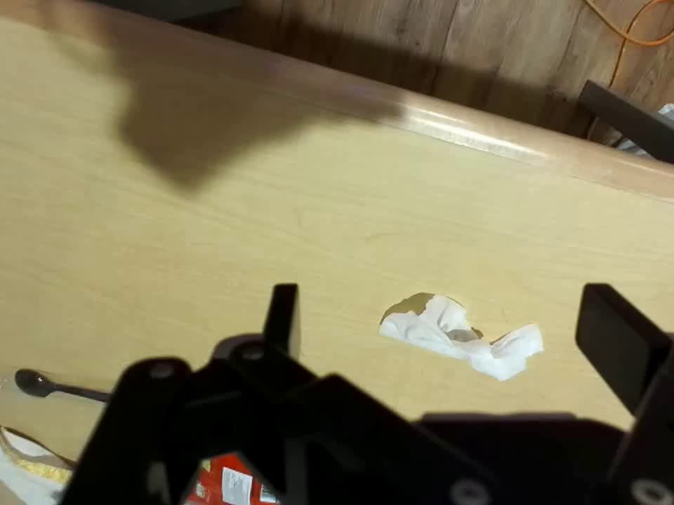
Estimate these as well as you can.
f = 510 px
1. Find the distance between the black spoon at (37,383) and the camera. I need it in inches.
23.5 inches
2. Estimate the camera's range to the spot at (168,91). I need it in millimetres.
421 millimetres
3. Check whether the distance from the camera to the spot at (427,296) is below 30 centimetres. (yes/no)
No
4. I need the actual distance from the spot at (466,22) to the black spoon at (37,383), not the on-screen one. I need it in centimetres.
101.8 centimetres
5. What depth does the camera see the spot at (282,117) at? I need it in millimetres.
421 millimetres
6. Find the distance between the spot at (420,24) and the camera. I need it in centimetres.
110.1 centimetres
